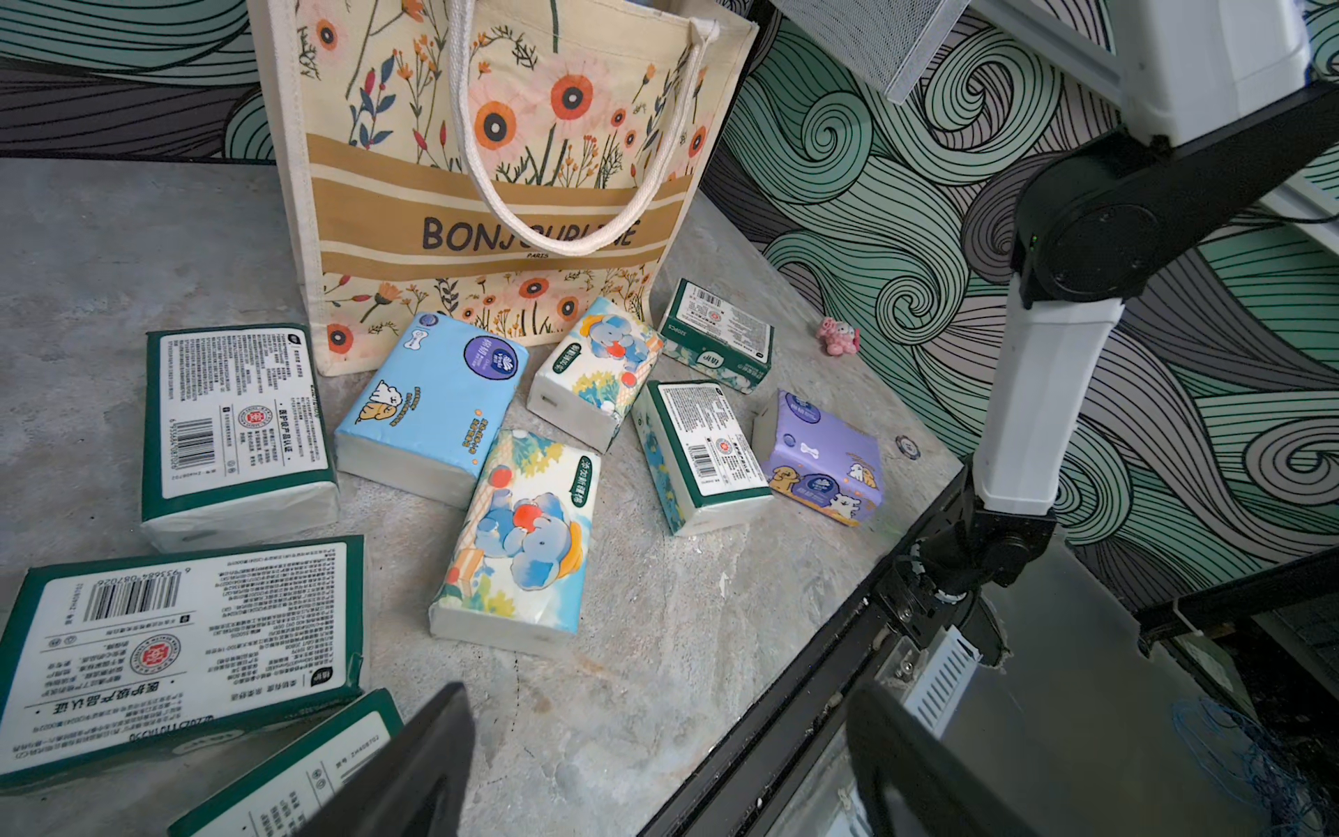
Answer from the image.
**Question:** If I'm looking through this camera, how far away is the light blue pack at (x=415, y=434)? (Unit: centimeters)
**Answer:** I'd estimate 34.1 cm.

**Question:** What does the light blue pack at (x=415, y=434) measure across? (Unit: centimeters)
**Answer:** It's about 9.8 cm across.

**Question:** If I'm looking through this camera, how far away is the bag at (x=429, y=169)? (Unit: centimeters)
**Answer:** Depth: 32.6 cm.

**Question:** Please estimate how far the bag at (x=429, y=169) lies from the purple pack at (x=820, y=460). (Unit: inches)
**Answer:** Looks like 16.6 in.

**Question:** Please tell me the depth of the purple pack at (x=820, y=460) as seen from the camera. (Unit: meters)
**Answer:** It's about 0.496 m away.

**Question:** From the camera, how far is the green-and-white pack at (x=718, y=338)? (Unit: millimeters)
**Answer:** Approximately 559 mm.

